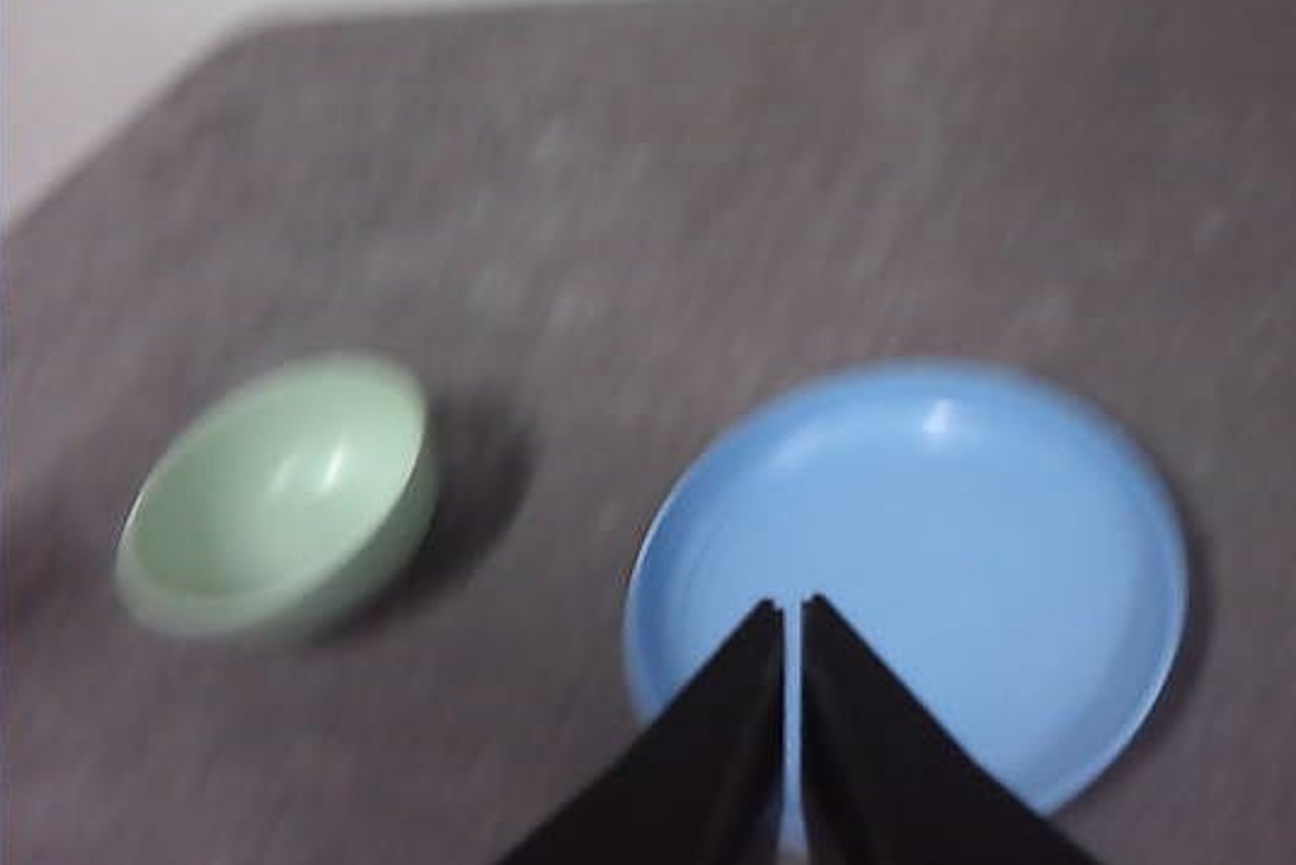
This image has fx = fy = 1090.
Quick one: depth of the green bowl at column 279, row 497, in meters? 0.512 m
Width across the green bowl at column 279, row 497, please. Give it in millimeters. 130 mm
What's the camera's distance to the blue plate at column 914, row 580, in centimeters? 41.6 cm
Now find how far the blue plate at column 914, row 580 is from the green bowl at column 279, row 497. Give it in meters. 0.301 m
